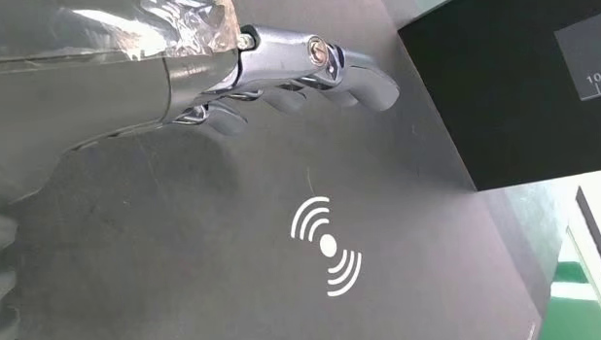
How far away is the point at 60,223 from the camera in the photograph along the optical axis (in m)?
0.144

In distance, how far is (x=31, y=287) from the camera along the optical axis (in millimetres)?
133

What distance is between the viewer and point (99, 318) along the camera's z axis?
14.4 centimetres

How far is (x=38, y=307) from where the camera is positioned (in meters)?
0.133

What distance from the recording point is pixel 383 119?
0.979 ft
